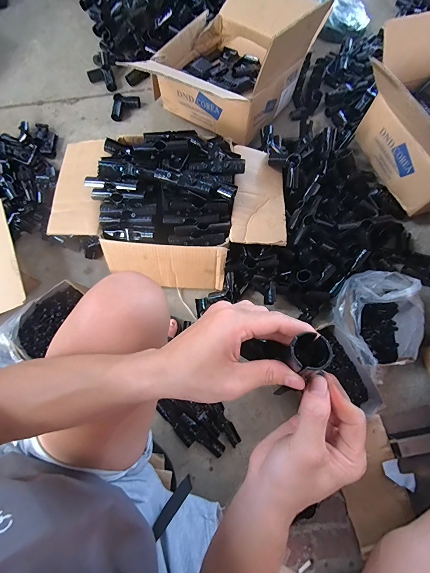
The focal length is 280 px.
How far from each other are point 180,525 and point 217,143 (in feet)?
2.60

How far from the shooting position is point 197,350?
0.23 m

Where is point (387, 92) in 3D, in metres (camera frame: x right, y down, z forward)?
(0.390, -0.439, 0.629)

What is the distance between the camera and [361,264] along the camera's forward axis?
669 millimetres

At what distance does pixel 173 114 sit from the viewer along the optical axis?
0.91 meters

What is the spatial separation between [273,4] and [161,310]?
0.99 metres

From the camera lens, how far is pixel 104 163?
0.63 metres

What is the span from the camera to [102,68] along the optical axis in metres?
0.91

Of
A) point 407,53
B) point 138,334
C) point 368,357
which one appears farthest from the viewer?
point 407,53

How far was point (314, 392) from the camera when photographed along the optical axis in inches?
9.38

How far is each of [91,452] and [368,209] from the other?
0.76 meters

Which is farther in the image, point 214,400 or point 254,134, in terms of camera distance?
point 254,134

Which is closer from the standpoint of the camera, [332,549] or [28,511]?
[28,511]

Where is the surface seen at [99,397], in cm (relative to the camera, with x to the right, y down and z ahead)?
(-10.7, 10.4, 25.8)

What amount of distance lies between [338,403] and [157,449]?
47.6 cm

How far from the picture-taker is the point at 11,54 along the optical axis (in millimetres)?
978

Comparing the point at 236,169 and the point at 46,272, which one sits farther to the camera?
the point at 46,272

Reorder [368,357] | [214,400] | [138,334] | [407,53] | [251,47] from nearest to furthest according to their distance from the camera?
1. [214,400]
2. [138,334]
3. [368,357]
4. [407,53]
5. [251,47]

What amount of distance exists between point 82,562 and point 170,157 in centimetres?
71.0

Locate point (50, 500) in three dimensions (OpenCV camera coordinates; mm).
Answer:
(-161, 210, 272)

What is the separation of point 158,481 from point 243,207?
1.950ft

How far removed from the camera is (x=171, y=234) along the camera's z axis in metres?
0.65

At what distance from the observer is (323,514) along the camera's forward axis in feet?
2.10
